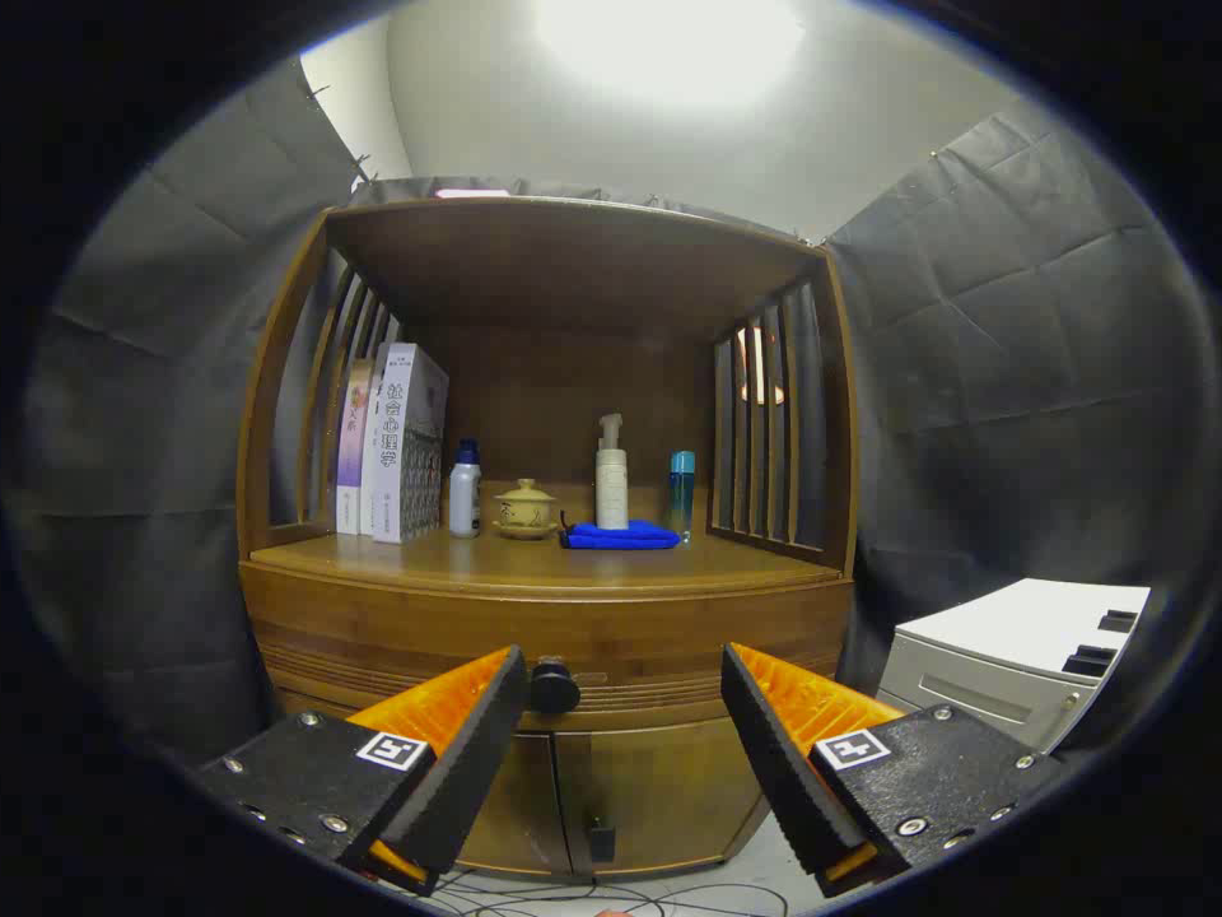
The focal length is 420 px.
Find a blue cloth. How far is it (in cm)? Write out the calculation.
Position in the image: (643, 536)
Edges: (561, 534), (677, 534)
Span in pixels = 677 - 561 = 116 px
Physical span: about 13.4 cm
Depth = focal length * physical span / span in pixels = 420 * 13.4 / 116 = 48.5 cm
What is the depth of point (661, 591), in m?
0.30
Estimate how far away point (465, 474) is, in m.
0.47
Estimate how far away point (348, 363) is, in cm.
40.1
